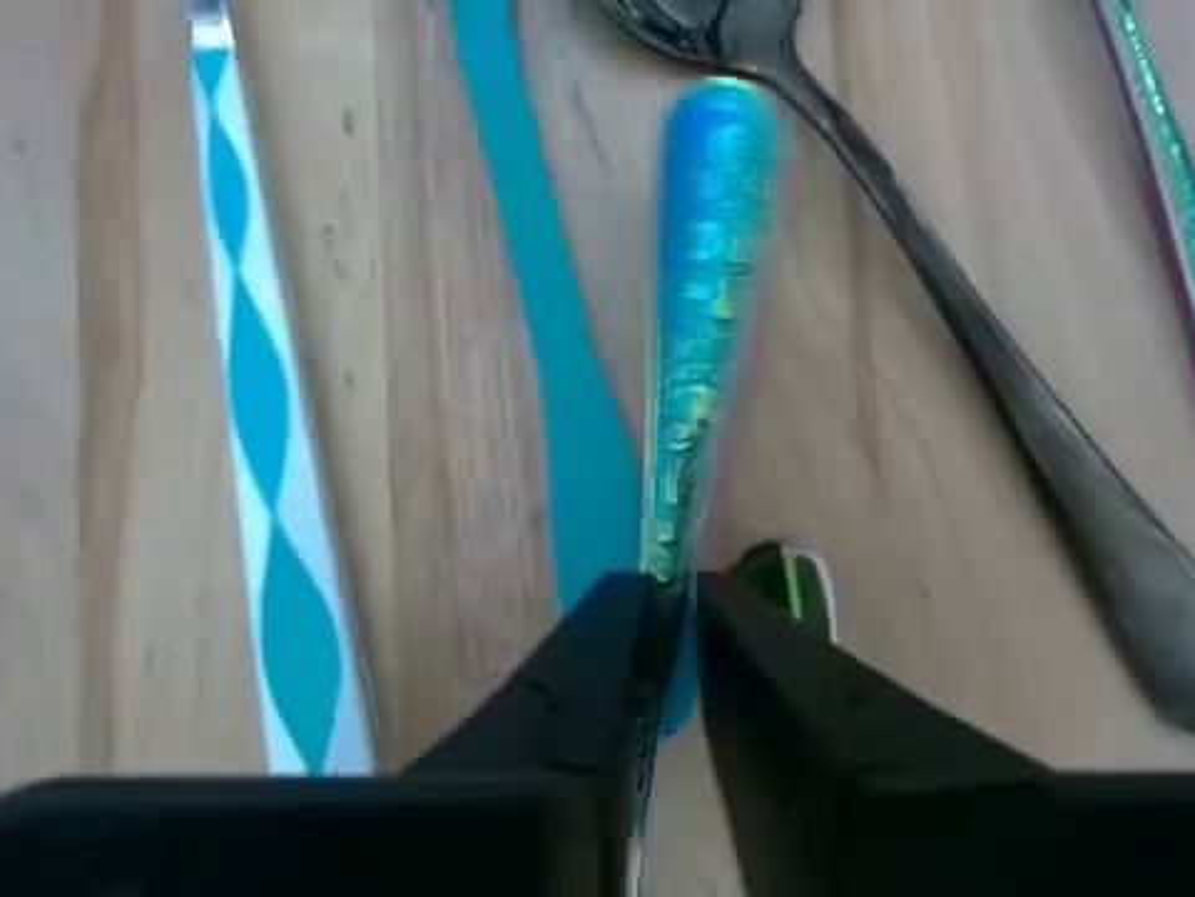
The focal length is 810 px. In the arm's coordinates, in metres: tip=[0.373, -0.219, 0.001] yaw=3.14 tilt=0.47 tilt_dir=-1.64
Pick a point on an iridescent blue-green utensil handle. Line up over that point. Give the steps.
Iridescent blue-green utensil handle: pixel (708, 275)
Where the gripper would land: (654, 596)
Gap right in the picture ≈ 0.007 m
Gap up in the picture ≈ 0.045 m
Picture right, in the arm's axes = (cos(yaw), sin(yaw)) = (cos(3.14), sin(3.14)) = (-1.000, 0.002)
Picture up, in the arm's axes = (-sin(yaw), cos(yaw)) = (-0.002, -1.000)
Move = gap right · picture right + gap up · picture up = 0.007 · (-1.000, 0.002) + 0.045 · (-0.002, -1.000) = (-0.007, -0.045) m
Target = tip + move = (0.373, -0.219) + (-0.007, -0.045) = (0.366, -0.264) m
Distance to move = √((-0.007)² + (-0.045)²) = 0.046 m
Lined up to begin with (within 0.02 m)? 0.046 ≥ 0.02, so no
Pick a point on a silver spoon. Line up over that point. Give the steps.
Silver spoon: pixel (977, 325)
Where the gripper would land: (654, 596)
Gap right in the picture ≈ 0.045 m
Gap up in the picture ≈ 0.038 m
Picture right, in the arm's axes = (cos(yaw), sin(yaw)) = (cos(3.14), sin(3.14)) = (-1.000, 0.002)
Picture up, in the arm's axes = (-sin(yaw), cos(yaw)) = (-0.002, -1.000)
Move = gap right · picture right + gap up · picture up = 0.045 · (-1.000, 0.002) + 0.038 · (-0.002, -1.000) = (-0.045, -0.038) m
Target = tip + move = (0.373, -0.219) + (-0.045, -0.038) = (0.328, -0.257) m
Distance to move = √((-0.045)² + (-0.038)²) = 0.059 m
Lined up to begin with (within 0.02 m)? 0.059 ≥ 0.02, so no
